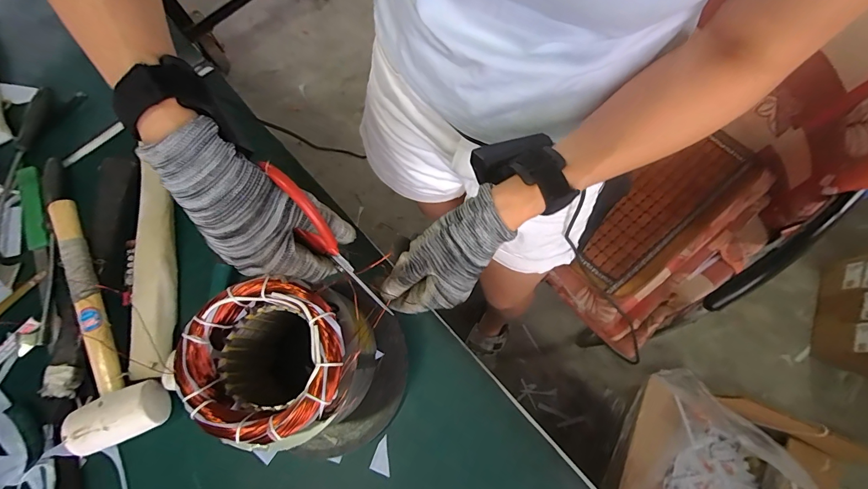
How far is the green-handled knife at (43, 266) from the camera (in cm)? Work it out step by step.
Edge pixels: (26, 166), (51, 349)
Real size across the view ≈ 24.5 cm
Apparent size = √((51 - 26)² + (349 - 166)²) = 185 px
Focal length ≈ 390 px
Distance from the camera = focal length · real size / apparent size = 390 · 24.5 / 185 = 51.6 cm
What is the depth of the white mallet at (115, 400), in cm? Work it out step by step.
Edge pixels: (68, 199), (66, 456)
Real size across the view ≈ 30.3 cm
Apparent size = √((68 - 66)² + (456 - 199)²) = 257 px
Distance from the camera = focal length · real size / apparent size = 390 · 30.3 / 257 = 46.0 cm
